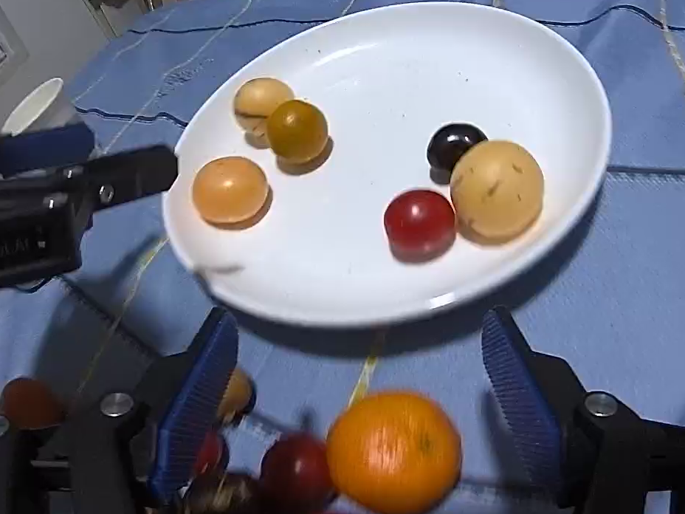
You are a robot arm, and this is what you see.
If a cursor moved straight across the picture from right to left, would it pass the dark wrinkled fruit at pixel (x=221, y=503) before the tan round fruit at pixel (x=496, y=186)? no
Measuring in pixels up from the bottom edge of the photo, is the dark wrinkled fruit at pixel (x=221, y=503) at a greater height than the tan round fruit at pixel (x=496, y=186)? no
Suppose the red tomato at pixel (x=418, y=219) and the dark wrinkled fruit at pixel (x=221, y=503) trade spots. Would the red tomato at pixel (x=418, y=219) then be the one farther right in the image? no
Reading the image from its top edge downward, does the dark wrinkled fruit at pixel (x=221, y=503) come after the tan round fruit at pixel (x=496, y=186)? yes
